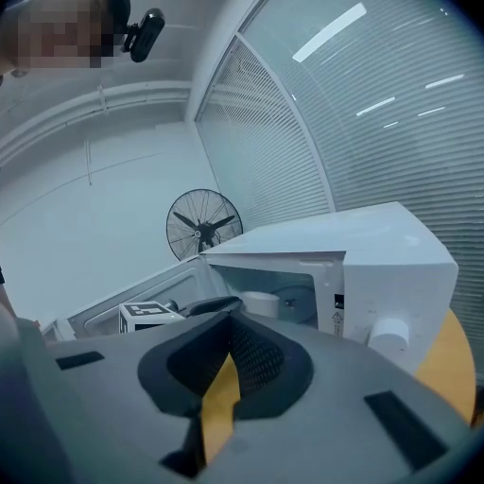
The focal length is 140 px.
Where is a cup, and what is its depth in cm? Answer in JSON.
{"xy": [261, 305], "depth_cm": 24.2}
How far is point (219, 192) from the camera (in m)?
1.539
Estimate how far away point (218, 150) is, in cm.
126.8
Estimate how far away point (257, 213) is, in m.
1.143
